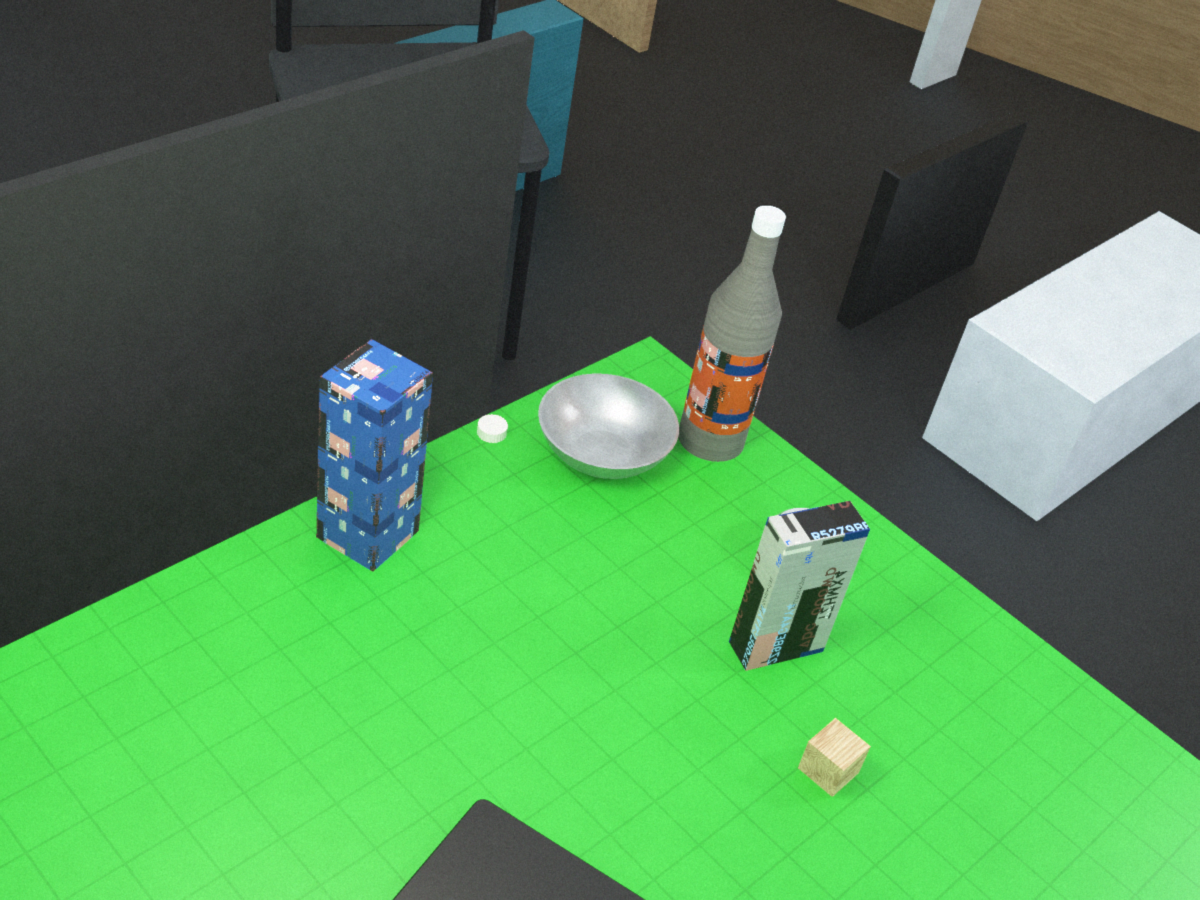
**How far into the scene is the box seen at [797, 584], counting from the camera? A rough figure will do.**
1.4 m.

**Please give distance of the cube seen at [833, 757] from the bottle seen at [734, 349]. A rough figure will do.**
0.4 m.

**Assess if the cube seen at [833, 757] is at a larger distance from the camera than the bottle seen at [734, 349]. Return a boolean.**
False

